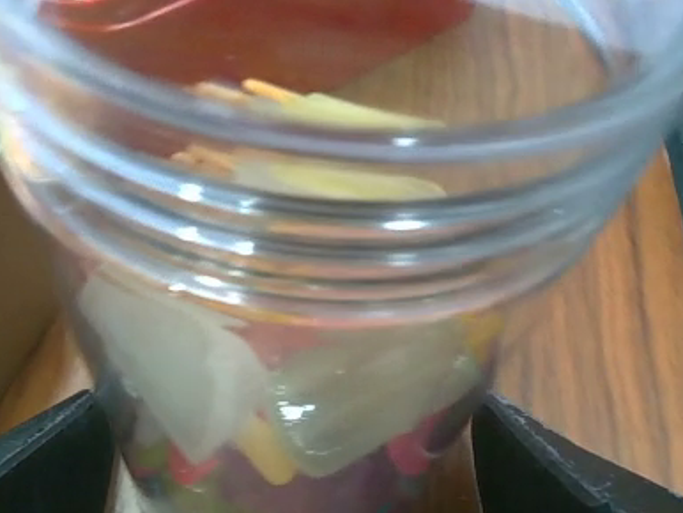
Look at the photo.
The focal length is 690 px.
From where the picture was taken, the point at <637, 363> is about 177 millimeters away.
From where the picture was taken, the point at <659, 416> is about 168 millimeters away.
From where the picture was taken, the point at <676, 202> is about 215 millimeters away.
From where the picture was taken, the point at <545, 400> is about 167 millimeters away.
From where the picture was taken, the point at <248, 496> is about 97 millimeters away.
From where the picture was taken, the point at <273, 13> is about 181 millimeters away.
